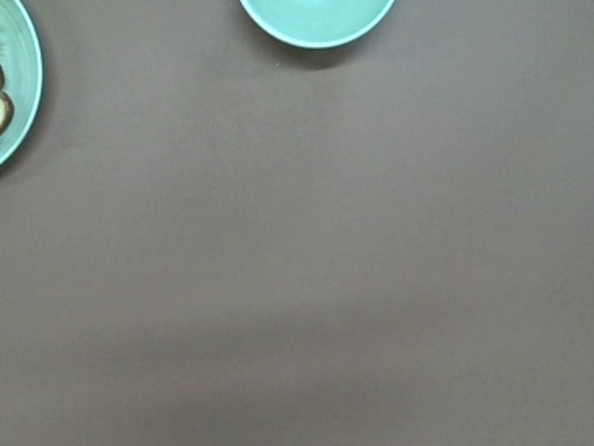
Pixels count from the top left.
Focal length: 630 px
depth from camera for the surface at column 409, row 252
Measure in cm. 56.6
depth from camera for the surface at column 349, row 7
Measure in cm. 53.6
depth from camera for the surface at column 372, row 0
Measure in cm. 52.5
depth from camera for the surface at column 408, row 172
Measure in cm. 56.3
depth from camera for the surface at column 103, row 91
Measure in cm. 54.1
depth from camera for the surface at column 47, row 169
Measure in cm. 54.0
